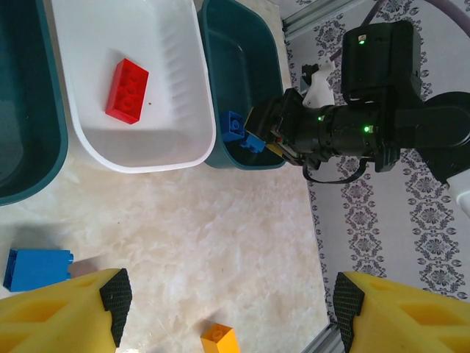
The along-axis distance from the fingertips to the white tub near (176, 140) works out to 290 mm.
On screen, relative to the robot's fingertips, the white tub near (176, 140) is higher.
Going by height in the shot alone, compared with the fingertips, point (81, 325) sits lower.
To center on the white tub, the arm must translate left.
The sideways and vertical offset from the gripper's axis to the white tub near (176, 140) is 73 mm to the left and 48 mm down.
